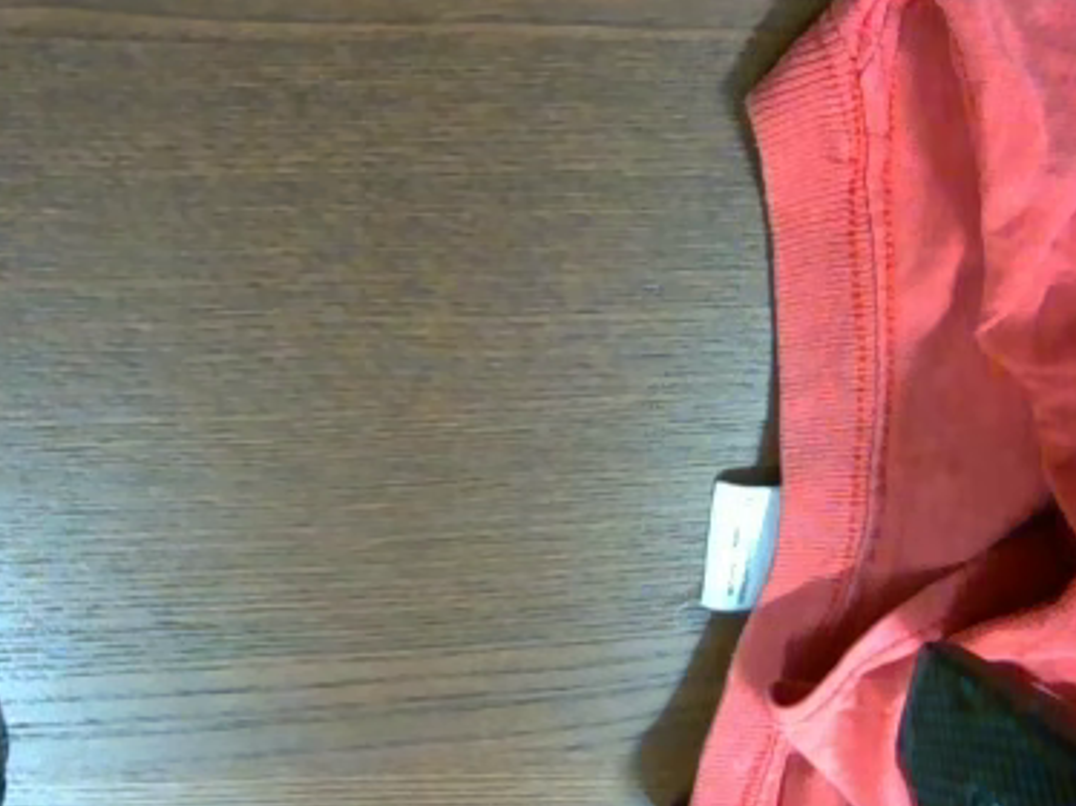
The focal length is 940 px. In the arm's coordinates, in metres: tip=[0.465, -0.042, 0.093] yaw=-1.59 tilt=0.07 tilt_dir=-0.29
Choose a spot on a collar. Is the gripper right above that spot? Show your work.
Collar: pixel (824, 341)
Spot straight below the gripper: (446, 348)
Gap right in the picture ≈ 0.076 m
Gap up in the picture ≈ 0.002 m
Picture right, in the arm's axes = (cos(yaw), sin(yaw)) = (cos(-1.59), sin(-1.59)) = (-0.019, -1.000)
Picture up, in the arm's axes = (-sin(yaw), cos(yaw)) = (1.000, -0.019)
Move = gap right × picture right + gap up × picture up = 0.076 × (-0.019, -1.000) + 0.002 × (1.000, -0.019) = (0.001, -0.076) m
Target = tip + move = (0.465, -0.042) + (0.001, -0.076) = (0.466, -0.118) m
Length of the move = √(0.001² + (-0.076)²) = 0.076 m
Lined up (within 0.02 m)? 0.076 ≥ 0.02, so no
